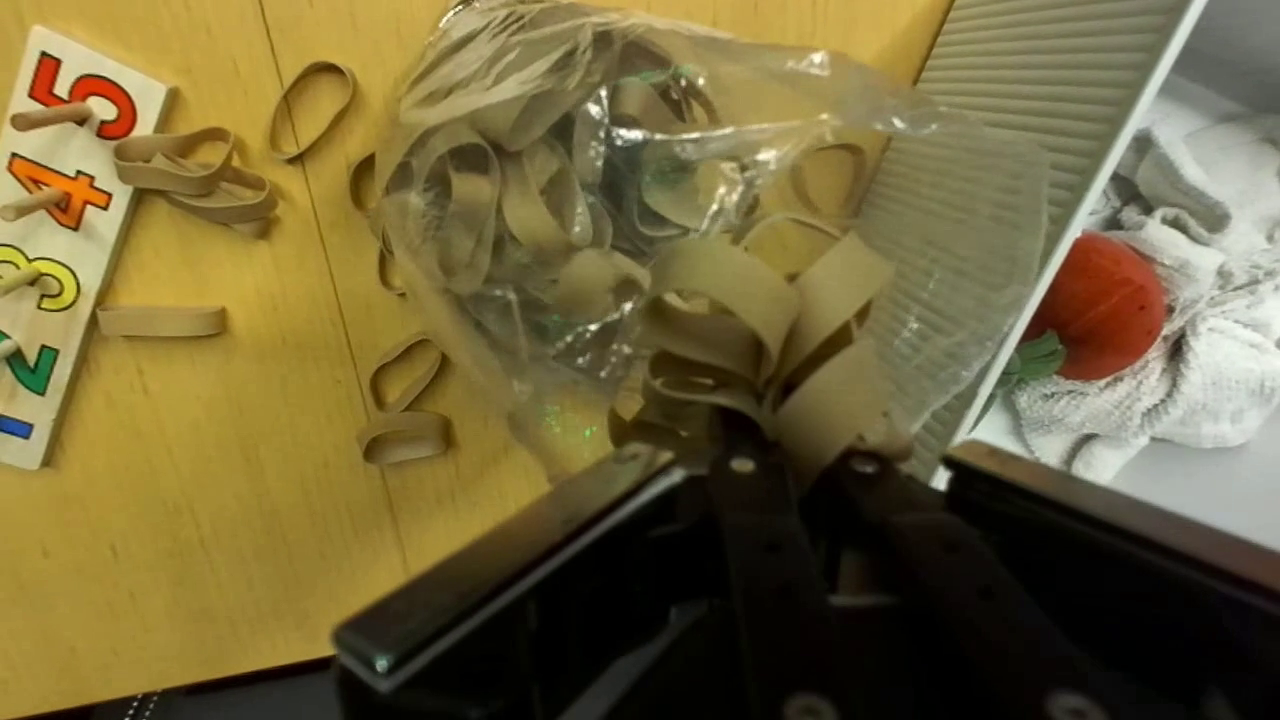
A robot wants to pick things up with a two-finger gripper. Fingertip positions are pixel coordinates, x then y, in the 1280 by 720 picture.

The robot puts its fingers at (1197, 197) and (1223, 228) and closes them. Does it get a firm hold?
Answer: No

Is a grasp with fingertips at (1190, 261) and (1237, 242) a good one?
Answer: No

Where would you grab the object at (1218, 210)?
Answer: [[1184, 226], [1234, 195]]

